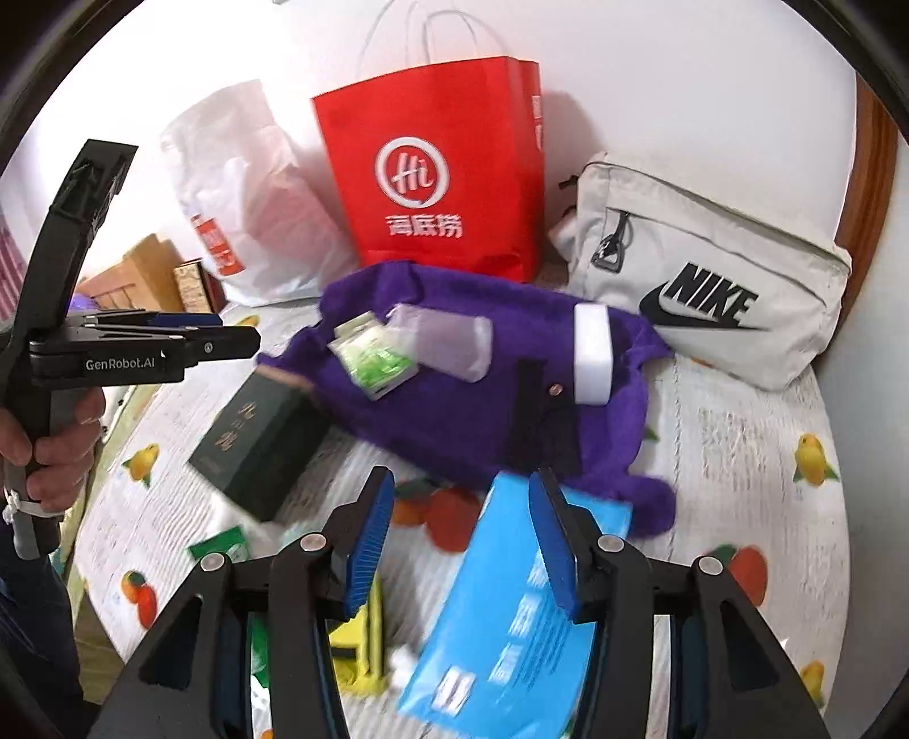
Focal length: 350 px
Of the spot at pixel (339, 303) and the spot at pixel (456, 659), the spot at pixel (456, 659) is higher.
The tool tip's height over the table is 5.1 inches.
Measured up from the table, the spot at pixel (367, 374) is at 1.0 inches.
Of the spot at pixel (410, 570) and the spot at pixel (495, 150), the spot at pixel (495, 150) is higher.
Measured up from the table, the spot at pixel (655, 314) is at 1.6 inches.
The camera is 9.9 inches above the table.
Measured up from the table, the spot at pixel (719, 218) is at 5.6 inches.
